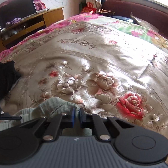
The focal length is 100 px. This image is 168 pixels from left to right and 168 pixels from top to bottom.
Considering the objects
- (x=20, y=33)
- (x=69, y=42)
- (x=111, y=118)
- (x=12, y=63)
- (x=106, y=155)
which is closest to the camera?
(x=106, y=155)

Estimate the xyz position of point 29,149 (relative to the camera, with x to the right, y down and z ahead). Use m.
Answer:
(-0.031, 0.038, 0.040)

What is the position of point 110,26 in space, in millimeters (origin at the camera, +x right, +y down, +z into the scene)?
(223, -472, 668)

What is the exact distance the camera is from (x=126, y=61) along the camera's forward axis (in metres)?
0.362

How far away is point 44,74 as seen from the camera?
13.04 inches

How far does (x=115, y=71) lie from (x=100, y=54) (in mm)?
112

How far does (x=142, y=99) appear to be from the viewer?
0.252 metres

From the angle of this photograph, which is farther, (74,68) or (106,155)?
(74,68)

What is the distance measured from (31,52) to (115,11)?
1856mm

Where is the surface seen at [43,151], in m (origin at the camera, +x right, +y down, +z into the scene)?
(-0.023, 0.039, 0.041)

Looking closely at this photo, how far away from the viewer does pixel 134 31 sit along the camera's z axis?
0.614 meters

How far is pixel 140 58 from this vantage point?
1.216 feet

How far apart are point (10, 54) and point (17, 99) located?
46.6 cm

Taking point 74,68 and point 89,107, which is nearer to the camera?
point 89,107

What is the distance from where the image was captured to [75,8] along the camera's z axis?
1766 mm

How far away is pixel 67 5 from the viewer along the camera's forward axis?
159.5 cm

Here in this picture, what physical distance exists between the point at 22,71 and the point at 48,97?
22.3 centimetres

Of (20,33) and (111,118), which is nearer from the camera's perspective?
(111,118)

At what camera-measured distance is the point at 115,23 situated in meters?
0.739

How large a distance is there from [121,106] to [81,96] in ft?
0.389

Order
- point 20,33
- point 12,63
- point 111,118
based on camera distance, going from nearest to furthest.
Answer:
point 111,118, point 12,63, point 20,33

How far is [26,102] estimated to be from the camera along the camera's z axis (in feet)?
0.850

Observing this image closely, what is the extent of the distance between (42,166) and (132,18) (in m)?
1.912
